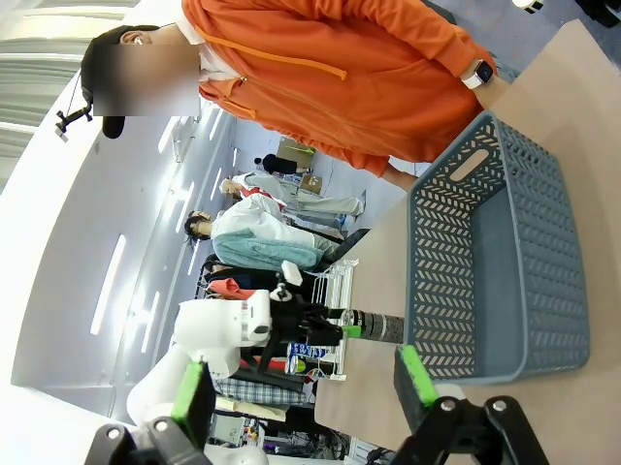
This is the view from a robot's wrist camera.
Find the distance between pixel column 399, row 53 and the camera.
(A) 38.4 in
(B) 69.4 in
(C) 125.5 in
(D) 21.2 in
D
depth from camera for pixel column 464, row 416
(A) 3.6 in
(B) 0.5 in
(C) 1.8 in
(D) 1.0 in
A
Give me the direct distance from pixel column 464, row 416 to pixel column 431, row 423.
0.5 in
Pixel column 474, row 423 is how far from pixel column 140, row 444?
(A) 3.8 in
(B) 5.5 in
A
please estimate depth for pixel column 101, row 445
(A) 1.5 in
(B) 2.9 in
B
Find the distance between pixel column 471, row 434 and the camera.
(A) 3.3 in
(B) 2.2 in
A
